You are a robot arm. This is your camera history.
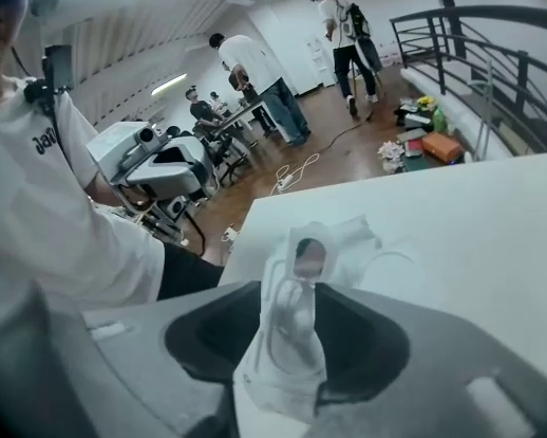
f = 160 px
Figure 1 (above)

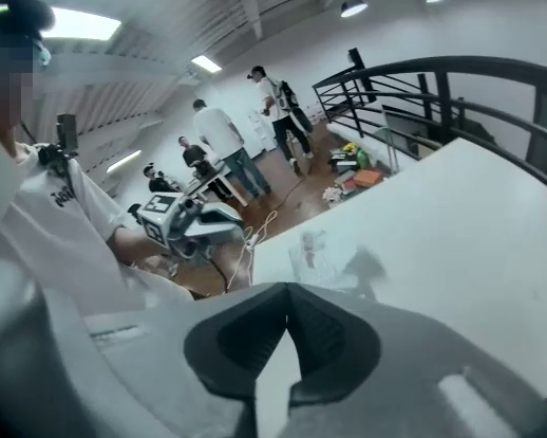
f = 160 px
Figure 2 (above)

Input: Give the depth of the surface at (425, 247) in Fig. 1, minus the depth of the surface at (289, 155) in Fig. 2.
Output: -2.39 m.
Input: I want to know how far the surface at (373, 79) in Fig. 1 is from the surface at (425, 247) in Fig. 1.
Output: 2.60 m.
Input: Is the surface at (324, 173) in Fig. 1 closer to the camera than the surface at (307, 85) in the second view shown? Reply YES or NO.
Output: YES.
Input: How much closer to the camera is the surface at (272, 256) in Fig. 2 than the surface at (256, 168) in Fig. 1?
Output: 1.95 m.
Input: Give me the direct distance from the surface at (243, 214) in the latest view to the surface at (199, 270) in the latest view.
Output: 1.13 m.
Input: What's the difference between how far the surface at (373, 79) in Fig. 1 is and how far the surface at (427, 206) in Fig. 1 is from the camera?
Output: 1.30 m.
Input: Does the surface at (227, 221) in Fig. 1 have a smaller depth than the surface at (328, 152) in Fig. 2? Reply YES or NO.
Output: YES.
